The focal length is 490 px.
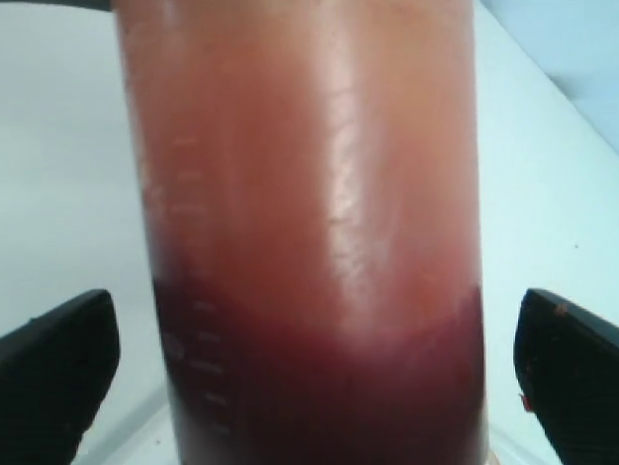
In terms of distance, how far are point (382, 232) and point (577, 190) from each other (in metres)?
0.412

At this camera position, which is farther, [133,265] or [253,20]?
[133,265]

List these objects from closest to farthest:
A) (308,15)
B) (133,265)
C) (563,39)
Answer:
(308,15), (133,265), (563,39)

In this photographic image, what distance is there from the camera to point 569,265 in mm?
359

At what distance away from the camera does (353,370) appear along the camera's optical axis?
7.8cm

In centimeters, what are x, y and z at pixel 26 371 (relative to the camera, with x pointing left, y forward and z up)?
(4.5, 7.8, -2.2)

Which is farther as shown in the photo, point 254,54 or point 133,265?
point 133,265

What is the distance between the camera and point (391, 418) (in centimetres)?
8.1

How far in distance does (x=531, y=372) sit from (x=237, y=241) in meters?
0.066

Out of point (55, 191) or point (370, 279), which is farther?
point (55, 191)

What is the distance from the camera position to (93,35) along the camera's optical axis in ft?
1.400

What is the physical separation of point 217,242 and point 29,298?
22.5 cm

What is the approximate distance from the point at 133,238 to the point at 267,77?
0.803 feet

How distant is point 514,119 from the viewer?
48.0 centimetres

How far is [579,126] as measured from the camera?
1.634 ft

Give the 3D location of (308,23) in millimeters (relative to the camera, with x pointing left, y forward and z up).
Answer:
(0, 69, 30)

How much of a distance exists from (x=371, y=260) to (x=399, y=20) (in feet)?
0.123

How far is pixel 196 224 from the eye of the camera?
7.8 cm

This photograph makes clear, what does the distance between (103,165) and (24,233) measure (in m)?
0.069

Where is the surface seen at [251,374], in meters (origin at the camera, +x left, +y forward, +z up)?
(0.009, 0.078, -0.022)

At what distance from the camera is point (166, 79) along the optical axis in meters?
0.075

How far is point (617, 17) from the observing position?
0.460m

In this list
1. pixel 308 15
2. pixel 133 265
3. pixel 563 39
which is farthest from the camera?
pixel 563 39
